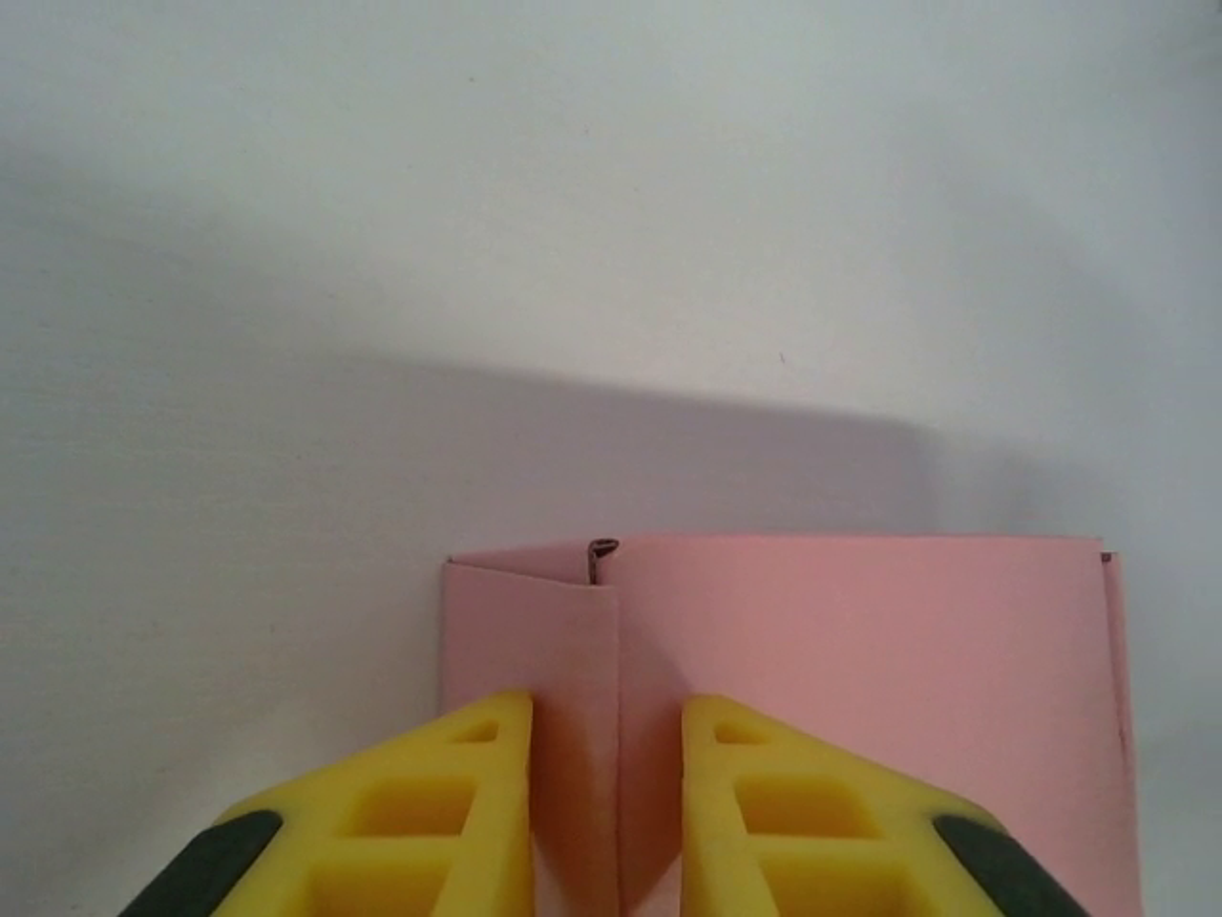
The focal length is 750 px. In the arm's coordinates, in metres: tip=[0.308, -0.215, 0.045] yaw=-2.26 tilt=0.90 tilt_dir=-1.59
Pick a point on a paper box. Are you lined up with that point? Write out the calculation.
Paper box: at (879, 648)
Going straight down, the gripper lands at: (619, 736)
Offset right in the picture ≈ 0.050 m
Offset up in the picture ≈ 0.005 m
Picture right, in the arm's axes = (cos(yaw), sin(yaw)) = (cos(-2.26), sin(-2.26)) = (-0.636, -0.772)
Picture up, in the arm's axes = (-sin(yaw), cos(yaw)) = (0.772, -0.636)
Move = offset right · picture right + offset up · picture up = 0.050 · (-0.636, -0.772) + 0.005 · (0.772, -0.636) = (-0.028, -0.042) m
Goal = tip + move = (0.308, -0.215) + (-0.028, -0.042) = (0.280, -0.257) m
Distance to move = √((-0.028)² + (-0.042)²) = 0.050 m
Lined up (within 0.02 m)? 0.050 ≥ 0.02, so no
